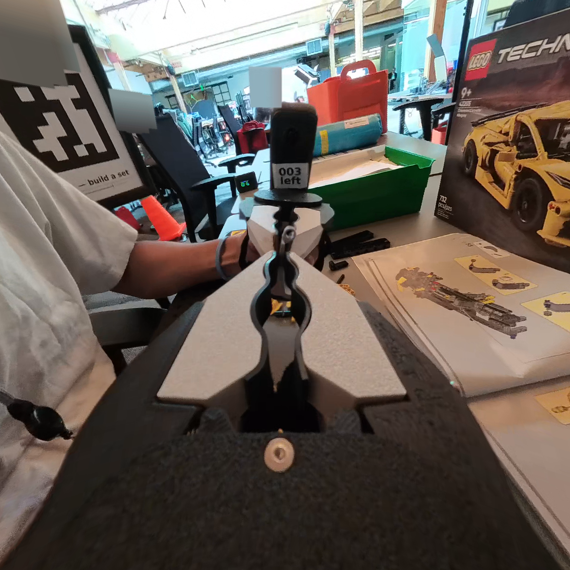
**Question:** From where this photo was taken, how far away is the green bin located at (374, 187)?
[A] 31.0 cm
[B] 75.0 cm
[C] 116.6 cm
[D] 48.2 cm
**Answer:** D

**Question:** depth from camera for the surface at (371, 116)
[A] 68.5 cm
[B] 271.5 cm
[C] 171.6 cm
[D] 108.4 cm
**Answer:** D

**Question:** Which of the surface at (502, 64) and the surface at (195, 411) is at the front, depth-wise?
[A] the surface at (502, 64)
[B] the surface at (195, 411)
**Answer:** B

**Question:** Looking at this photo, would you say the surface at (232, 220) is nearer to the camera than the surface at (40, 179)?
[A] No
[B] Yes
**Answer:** A

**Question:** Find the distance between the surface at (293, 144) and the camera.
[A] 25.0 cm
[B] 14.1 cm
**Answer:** A

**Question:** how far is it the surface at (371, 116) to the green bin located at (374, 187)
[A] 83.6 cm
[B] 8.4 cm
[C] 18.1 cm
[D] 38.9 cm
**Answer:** A

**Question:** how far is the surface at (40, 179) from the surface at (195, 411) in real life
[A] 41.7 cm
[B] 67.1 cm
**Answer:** A

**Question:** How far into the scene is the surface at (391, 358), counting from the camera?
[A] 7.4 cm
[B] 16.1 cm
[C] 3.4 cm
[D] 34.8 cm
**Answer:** A

